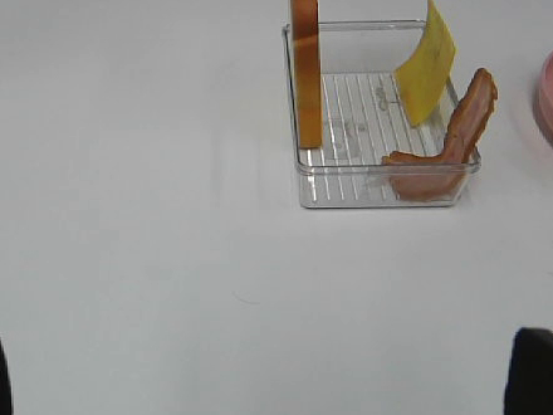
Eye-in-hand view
<question>Say which is more distant from the camera: point (485, 404) or point (182, 165).</question>
<answer>Point (182, 165).</answer>
<question>What's the length of the vector from point (309, 117) to point (303, 229)?</question>
<answer>Roughly 9.6 cm.</answer>
<question>Which is further into the scene, point (544, 62) or point (303, 229)?</question>
<answer>Point (544, 62).</answer>
<question>how far away is point (47, 84) from the camera in this shot</question>
<answer>Roughly 56.8 cm.</answer>
<question>How far does point (449, 396) lie from the point of view of this shot?</question>
<answer>Roughly 37.9 cm.</answer>
<question>From the camera's point of view, is point (309, 117) more than 70 cm away? (Y/N)</question>
<answer>N.</answer>
<question>Point (449, 396) from point (485, 404), distance?</question>
<answer>Roughly 2.1 cm.</answer>
